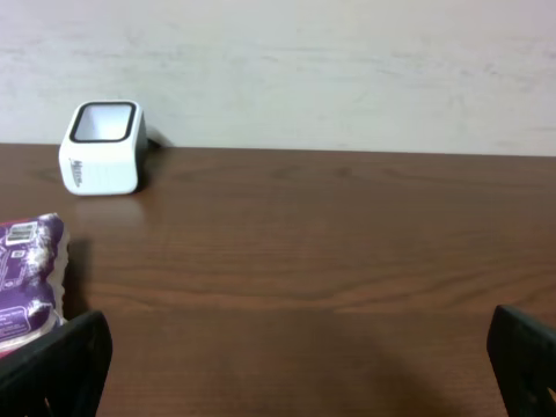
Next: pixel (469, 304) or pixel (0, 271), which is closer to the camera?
pixel (0, 271)
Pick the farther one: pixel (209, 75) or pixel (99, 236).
pixel (209, 75)
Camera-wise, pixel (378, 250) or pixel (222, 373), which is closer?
pixel (222, 373)
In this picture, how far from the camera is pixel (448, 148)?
607 mm
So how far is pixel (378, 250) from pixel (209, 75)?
358 mm
